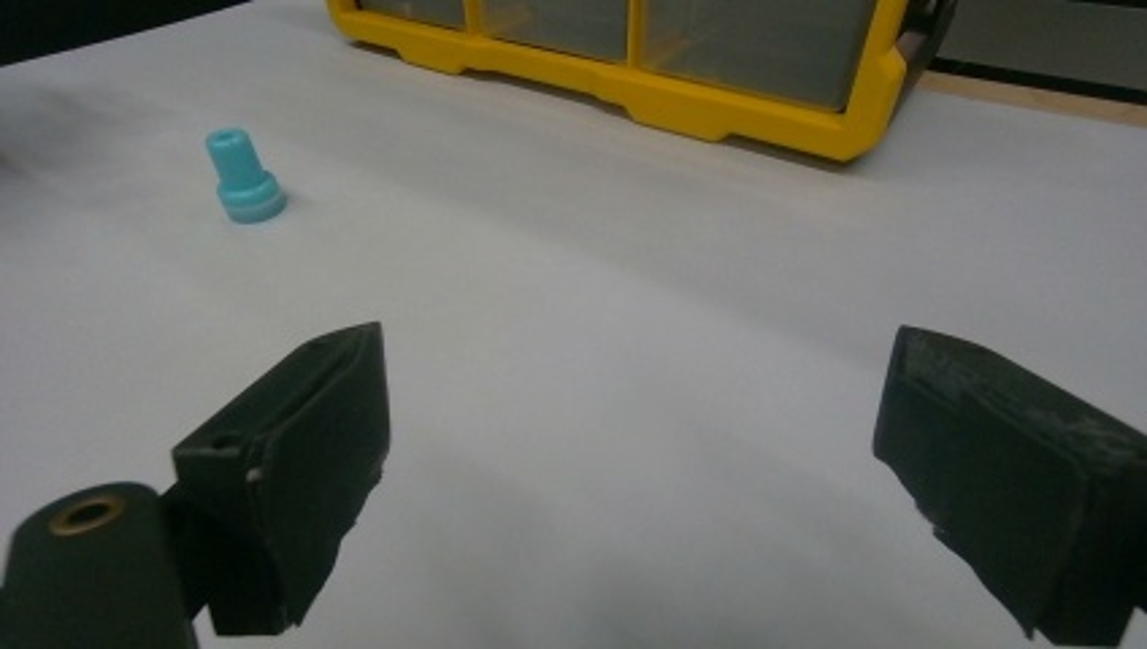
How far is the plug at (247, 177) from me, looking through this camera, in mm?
about 261 millimetres

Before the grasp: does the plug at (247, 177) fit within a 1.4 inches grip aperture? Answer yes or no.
yes

